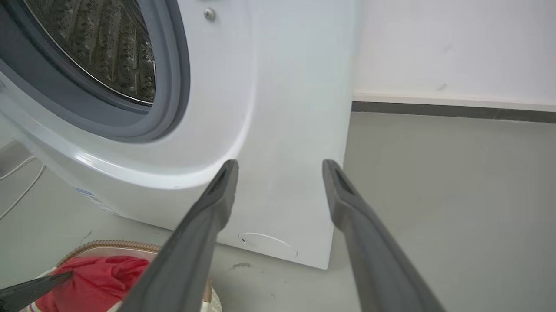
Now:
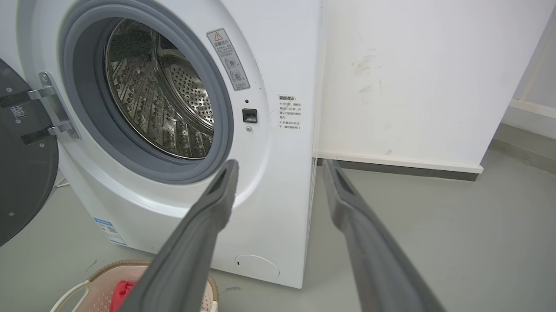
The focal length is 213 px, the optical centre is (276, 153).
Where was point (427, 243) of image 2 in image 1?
[494, 207]
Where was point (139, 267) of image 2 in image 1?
[117, 250]
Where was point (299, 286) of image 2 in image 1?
[325, 266]
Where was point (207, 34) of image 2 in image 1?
out of view
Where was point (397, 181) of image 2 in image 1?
[449, 126]
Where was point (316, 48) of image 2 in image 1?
out of view
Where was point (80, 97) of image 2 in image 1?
out of view
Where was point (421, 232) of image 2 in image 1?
[486, 192]
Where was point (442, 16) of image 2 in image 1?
out of view
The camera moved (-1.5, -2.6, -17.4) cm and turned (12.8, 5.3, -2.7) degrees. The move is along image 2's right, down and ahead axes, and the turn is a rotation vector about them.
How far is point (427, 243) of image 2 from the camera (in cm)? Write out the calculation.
In image 1: (494, 207)
Lens distortion: too large to triangulate
Depth ≈ 65.1 cm
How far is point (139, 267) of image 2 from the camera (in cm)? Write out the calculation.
In image 1: (117, 250)
Lens distortion: small
Without the rotation = (117, 250) rotated by (-12.8, -5.3, 2.7) degrees = (49, 317)
Parallax in x = 49 - 139 = -90 px
Pixels from centre = 49 - 276 = -227 px
Depth = (focal length * move right - pixels from centre * move ahead) / parallax = (213 * (-1.5) - (-227) * (-17.4)) / (-90) = (-319.5 - 3949.8) / (-90) = -4269.3 / (-90) = 47.4 cm
